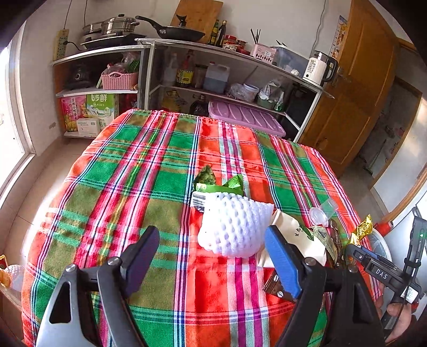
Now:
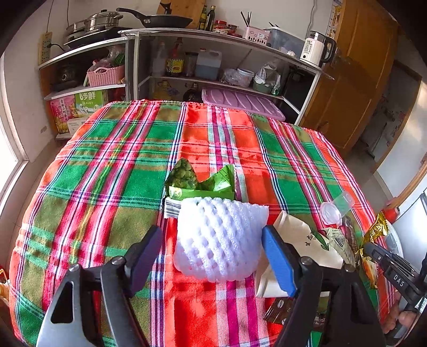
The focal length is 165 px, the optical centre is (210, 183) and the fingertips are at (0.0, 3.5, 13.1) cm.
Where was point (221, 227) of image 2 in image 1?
[236, 217]
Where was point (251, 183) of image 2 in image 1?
[253, 188]
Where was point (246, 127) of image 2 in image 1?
[251, 142]
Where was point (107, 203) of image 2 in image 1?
[139, 195]
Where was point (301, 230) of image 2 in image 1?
[292, 224]
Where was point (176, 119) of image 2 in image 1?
[192, 131]
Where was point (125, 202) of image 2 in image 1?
[155, 195]
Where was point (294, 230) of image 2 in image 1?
[286, 223]
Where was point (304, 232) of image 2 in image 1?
[294, 225]
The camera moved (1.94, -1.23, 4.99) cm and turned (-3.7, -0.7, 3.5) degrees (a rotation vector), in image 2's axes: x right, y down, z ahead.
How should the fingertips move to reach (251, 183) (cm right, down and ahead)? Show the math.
Match in image 1: (253, 188)
Lens distortion: small
Corrected for the turn = (253, 188) rotated by (3.7, 0.7, -3.5) degrees = (255, 175)
Shift in y = 175 - 183 = -8 px, too small to triangulate
Estimated depth ~ 19.6 cm
Right of the camera = (x - centre x) * depth / focal length = (251 - 210) * 19.6 / 165 = 4.9 cm
Down from the camera = (y - centre y) * depth / focal length = (183 - 183) * 19.6 / 165 = 0.0 cm
From the fingertips = (right, down, depth) - fingertips = (4.9, 0.0, 19.6) - (0.0, 3.5, 13.1) = (4.9, -3.5, 6.5) cm
Between the fingers? no
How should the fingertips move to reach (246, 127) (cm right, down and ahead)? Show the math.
Match in image 1: (251, 142)
Lens distortion: small
Corrected for the turn = (251, 142) rotated by (3.7, 0.7, -3.5) degrees = (251, 128)
Shift in x = 251 - 246 = 5 px, too small to triangulate
Estimated depth ~ 27.8 cm
Right of the camera ~ 6.4 cm
Down from the camera ~ -10.1 cm
From the fingertips = (right, down, depth) - fingertips = (6.4, -10.1, 27.8) - (0.0, 3.5, 13.1) = (6.4, -13.6, 14.7) cm
Between the fingers? no
